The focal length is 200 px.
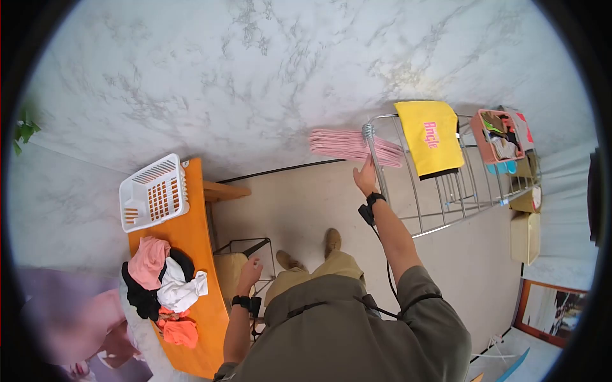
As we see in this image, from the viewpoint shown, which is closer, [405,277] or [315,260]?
[405,277]

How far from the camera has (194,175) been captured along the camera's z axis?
733 millimetres

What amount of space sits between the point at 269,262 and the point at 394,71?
134.0cm

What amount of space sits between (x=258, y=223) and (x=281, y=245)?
9.26 inches

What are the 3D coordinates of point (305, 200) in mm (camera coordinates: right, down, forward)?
(-1, 27, 1413)

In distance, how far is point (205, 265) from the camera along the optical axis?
2.281 ft

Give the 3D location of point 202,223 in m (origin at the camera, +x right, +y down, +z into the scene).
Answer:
(-0.416, 0.107, 0.709)

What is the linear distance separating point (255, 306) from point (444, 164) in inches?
31.77

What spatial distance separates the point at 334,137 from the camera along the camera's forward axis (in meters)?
0.758

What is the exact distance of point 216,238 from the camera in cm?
127.9

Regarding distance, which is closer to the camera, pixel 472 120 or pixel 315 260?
pixel 472 120

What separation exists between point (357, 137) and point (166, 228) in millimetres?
887

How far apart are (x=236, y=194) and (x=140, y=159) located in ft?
2.442

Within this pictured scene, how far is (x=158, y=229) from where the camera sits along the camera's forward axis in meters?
0.703

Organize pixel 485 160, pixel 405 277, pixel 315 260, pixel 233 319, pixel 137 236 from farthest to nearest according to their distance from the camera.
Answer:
pixel 315 260, pixel 137 236, pixel 485 160, pixel 233 319, pixel 405 277

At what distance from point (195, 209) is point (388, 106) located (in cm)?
91.9

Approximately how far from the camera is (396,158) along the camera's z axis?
771mm

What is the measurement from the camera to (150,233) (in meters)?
0.708

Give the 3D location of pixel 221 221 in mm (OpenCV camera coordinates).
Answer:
(-635, 185, 1376)

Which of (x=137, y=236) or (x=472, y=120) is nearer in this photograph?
(x=472, y=120)

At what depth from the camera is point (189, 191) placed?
725mm

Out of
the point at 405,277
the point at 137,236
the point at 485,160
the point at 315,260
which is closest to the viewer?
the point at 405,277

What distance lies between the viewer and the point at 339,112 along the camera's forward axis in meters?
0.754
